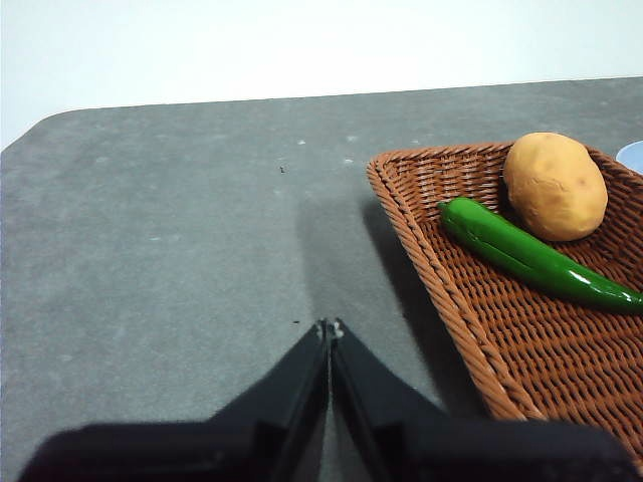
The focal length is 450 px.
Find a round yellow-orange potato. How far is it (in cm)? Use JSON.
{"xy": [555, 186], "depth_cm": 33.1}
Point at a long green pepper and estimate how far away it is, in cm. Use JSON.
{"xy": [527, 256], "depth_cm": 30.4}
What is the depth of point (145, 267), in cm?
36.0
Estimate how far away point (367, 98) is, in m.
0.729
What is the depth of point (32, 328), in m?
0.306
